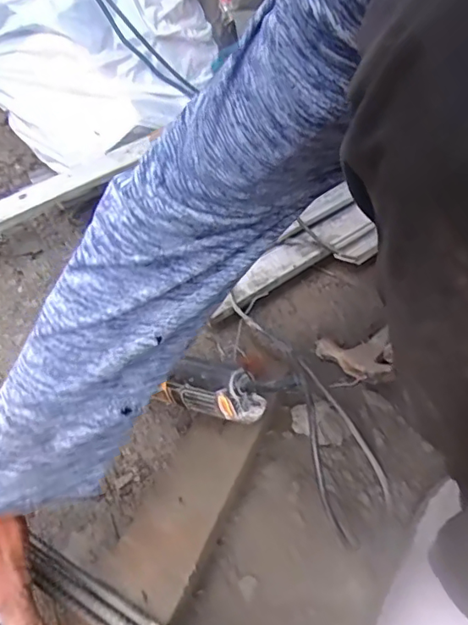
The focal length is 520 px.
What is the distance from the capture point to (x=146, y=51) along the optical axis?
2.809 feet

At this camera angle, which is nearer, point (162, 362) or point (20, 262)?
point (162, 362)

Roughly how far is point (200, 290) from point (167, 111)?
2.056ft

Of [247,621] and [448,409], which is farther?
[247,621]

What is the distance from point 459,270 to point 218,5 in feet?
3.72

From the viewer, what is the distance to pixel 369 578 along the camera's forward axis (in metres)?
0.51

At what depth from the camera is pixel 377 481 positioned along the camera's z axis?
1.903 feet

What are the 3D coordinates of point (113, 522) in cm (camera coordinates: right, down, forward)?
(-12.6, 22.1, 56.1)

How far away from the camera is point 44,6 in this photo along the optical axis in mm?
776

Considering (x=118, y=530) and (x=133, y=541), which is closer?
(x=133, y=541)

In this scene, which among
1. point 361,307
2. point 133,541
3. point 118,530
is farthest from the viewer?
point 361,307

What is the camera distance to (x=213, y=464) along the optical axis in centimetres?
54.2

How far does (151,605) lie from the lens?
0.44 meters

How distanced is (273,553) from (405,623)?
127 millimetres

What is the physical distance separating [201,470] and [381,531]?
0.19 m

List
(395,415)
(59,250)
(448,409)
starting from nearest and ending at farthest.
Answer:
(448,409)
(395,415)
(59,250)

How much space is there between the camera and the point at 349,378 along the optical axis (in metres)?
0.68

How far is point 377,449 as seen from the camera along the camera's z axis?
0.61 metres

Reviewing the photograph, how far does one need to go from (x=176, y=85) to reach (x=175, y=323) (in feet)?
2.19

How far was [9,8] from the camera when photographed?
757 mm

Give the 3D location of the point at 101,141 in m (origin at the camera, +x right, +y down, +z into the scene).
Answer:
(-0.216, -0.280, 0.844)

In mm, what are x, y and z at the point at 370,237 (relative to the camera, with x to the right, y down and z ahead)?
(219, -121, 840)

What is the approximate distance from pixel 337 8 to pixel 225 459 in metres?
0.44
